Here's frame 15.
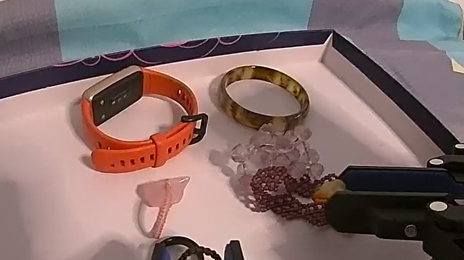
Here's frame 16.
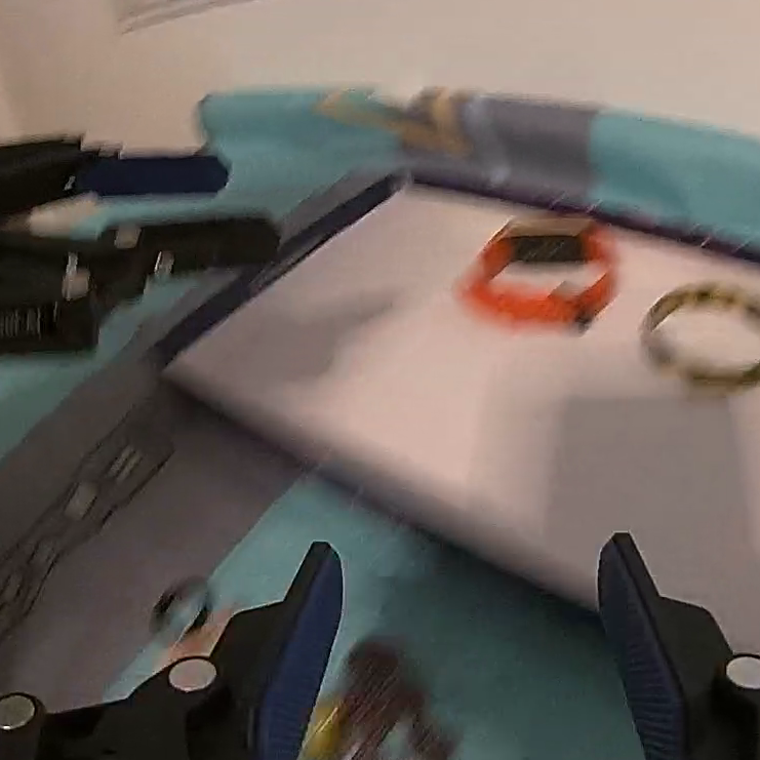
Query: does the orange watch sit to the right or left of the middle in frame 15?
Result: left
